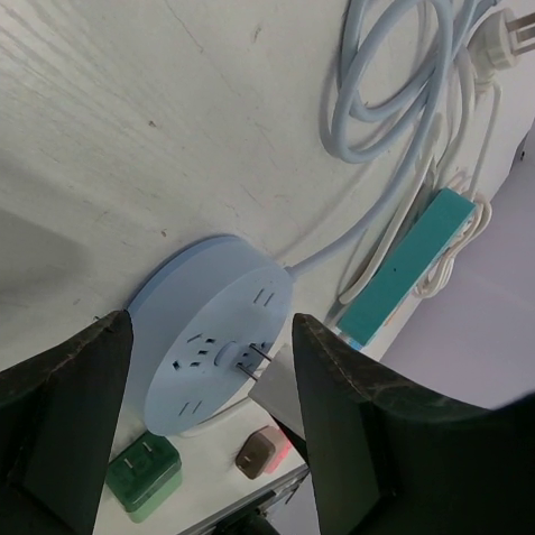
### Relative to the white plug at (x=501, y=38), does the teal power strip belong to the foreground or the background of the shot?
The background

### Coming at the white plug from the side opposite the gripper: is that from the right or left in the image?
Right

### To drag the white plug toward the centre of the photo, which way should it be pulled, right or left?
Left

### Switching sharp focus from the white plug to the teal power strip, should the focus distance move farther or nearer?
Farther

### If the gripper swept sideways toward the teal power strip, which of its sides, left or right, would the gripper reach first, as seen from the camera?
Left

